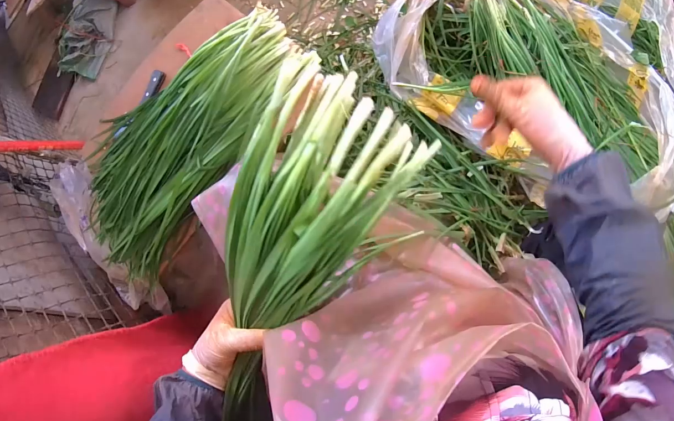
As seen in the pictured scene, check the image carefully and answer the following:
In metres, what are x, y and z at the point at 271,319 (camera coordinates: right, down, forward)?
(-0.062, 0.102, 0.305)

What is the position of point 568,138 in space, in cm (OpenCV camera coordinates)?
(20.6, -6.6, 24.9)

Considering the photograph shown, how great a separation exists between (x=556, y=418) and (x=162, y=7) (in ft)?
4.577

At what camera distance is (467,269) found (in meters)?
0.418

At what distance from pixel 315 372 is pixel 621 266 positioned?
0.914 feet

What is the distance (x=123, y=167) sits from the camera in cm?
52.0

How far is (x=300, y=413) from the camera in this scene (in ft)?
0.626

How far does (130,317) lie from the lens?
25.01 inches

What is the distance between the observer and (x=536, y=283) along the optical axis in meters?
0.390

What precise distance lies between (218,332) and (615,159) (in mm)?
414

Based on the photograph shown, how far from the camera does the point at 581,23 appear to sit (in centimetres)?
46.3

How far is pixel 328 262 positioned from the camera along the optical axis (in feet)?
0.972

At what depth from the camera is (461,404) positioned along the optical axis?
7.22 inches

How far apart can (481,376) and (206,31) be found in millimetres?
695

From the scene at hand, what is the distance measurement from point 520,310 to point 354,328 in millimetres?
194

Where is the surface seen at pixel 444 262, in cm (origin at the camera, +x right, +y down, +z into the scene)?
(14.1, 6.8, 42.9)

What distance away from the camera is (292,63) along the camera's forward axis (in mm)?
272
